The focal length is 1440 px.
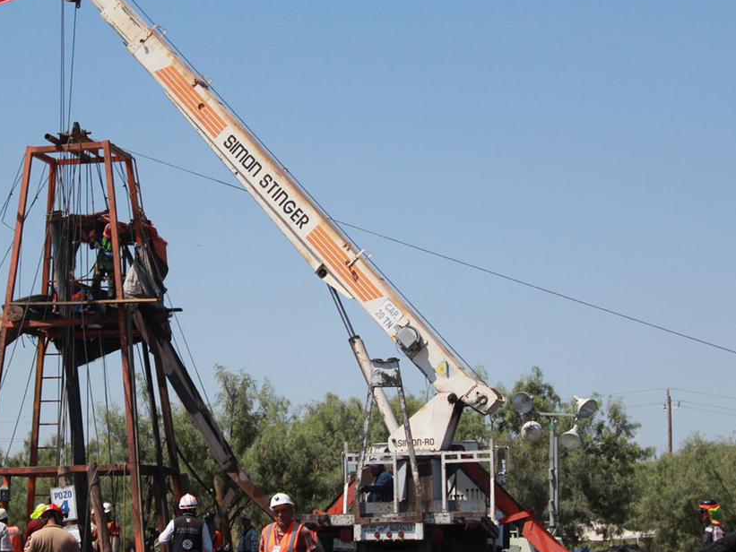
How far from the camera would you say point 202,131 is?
79.4 ft

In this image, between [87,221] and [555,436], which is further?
[555,436]

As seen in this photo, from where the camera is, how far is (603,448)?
59834 millimetres

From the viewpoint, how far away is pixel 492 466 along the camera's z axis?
19.9 meters

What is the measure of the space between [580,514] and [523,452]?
4.15 metres

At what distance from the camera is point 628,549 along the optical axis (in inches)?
572

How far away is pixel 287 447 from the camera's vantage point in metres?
42.8

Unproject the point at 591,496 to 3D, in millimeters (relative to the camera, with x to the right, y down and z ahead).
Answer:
(8703, 8632, 56488)

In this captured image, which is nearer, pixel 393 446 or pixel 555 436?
pixel 393 446

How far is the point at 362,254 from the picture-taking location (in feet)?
75.4

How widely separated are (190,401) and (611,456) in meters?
37.5

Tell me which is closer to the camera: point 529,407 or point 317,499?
point 529,407

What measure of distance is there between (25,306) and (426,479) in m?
7.72

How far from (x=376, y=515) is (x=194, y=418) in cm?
652

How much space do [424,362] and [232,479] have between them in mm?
4910

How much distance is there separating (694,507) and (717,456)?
4.25m

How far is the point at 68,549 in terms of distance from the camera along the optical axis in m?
15.0

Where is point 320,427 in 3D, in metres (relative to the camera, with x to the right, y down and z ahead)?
(-1.69, 5.42, 51.15)

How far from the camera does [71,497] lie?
21.9m

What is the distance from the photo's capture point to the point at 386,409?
22208 mm

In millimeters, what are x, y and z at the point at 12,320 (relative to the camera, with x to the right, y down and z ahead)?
(-6143, 766, 24600)

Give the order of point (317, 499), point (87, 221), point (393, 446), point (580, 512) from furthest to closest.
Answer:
1. point (580, 512)
2. point (317, 499)
3. point (87, 221)
4. point (393, 446)

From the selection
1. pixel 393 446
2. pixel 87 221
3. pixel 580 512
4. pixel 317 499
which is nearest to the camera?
pixel 393 446
